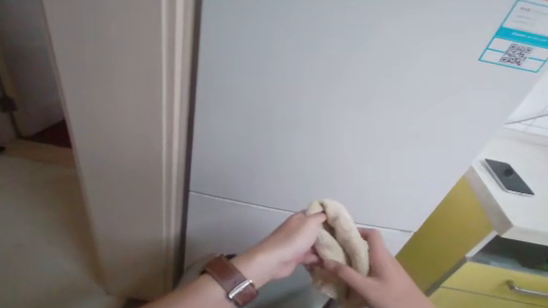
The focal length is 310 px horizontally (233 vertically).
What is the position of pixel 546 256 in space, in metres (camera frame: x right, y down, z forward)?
(0.770, 0.388, 0.792)

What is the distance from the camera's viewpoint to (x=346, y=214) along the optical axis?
40.1cm

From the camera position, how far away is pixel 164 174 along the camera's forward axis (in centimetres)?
70.0

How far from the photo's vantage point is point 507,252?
0.787 m

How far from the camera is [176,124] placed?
1.976ft

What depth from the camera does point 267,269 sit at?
0.332 m

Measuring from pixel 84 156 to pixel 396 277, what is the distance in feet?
2.115

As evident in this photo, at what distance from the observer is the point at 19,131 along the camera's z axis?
1.870 meters

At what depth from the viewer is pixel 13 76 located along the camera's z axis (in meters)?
1.593

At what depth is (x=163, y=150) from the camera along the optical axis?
645 millimetres

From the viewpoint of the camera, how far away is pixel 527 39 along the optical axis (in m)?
0.364

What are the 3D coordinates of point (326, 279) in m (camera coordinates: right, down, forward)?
(0.064, 0.191, 0.373)

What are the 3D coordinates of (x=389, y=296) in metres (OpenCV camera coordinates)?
(0.119, 0.190, 0.318)
